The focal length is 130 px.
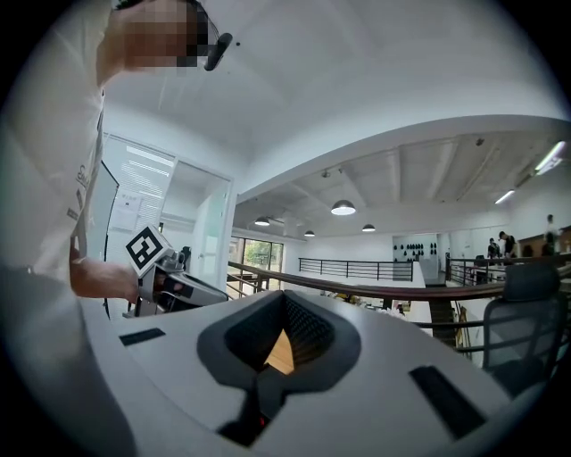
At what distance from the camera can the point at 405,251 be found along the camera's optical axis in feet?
17.663

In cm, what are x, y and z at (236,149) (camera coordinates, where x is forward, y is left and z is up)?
(228.9, 95.9, 147.0)

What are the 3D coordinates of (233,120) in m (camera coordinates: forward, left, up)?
(2.164, 1.066, 2.112)

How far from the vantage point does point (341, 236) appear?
21.592ft

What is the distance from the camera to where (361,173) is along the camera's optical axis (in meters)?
3.721

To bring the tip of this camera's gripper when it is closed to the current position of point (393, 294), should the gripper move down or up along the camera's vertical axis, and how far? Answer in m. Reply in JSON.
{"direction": "down", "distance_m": 0.388}

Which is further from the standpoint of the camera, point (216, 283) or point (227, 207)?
point (227, 207)

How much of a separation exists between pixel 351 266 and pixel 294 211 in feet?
13.047

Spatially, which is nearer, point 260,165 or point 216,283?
point 216,283

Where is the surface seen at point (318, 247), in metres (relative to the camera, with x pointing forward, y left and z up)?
(7.424, -1.750, -1.208)

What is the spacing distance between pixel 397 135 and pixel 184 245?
5.521 m

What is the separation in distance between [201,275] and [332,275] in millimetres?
6158

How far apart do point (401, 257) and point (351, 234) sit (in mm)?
2945

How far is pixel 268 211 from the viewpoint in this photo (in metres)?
6.038

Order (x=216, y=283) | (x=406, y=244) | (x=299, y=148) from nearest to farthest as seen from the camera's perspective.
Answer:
(x=299, y=148), (x=216, y=283), (x=406, y=244)

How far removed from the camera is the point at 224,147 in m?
2.102

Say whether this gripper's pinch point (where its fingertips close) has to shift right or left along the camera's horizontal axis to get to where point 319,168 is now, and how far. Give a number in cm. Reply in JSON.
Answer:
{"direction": "right", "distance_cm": 38.1}

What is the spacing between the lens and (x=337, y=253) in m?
6.721

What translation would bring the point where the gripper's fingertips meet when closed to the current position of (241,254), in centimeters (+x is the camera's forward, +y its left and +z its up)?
(603.5, 216.2, -130.5)

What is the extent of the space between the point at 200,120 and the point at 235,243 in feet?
16.611

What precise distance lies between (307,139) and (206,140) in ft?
5.591

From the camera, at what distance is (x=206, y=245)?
91.34 inches

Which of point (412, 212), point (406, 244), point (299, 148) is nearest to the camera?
point (299, 148)

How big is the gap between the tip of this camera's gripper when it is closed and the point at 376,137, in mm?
1358

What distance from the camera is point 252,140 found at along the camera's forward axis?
2.577m

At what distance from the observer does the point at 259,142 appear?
2.422 meters
